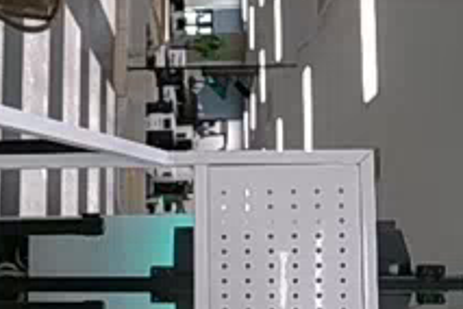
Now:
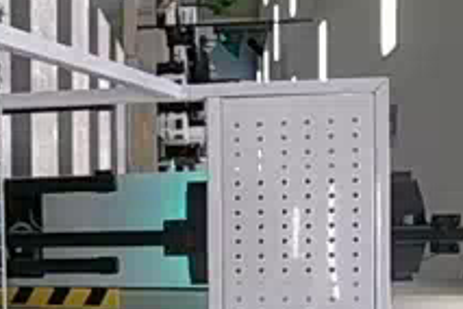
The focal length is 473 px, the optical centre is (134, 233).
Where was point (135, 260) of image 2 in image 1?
[122, 304]
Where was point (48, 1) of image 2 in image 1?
[41, 45]
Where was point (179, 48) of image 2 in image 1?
[168, 89]
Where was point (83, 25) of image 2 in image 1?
[75, 63]
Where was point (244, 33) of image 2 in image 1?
[231, 76]
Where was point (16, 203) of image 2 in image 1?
[2, 243]
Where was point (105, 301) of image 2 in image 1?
out of view
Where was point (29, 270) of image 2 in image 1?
out of view
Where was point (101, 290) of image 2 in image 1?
out of view
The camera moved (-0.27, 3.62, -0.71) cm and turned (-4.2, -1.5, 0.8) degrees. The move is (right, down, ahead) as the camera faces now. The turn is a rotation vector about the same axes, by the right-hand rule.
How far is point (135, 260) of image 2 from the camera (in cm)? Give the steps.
Same point in image 1: (122, 304)
Lens distortion: small
Corrected for the turn = (122, 304) rotated by (4.2, 1.5, -0.8) degrees = (135, 269)
Shift in y = 269 − 260 = 9 px, too small to triangulate
Depth ≈ 226.0 cm
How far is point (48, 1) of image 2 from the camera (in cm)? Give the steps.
Same point in image 1: (41, 45)
Lens distortion: small
Corrected for the turn = (41, 45) rotated by (4.2, 1.5, -0.8) degrees = (48, 6)
Shift in y = 6 − 1 = 5 px, too small to triangulate
Depth ≈ 349.6 cm
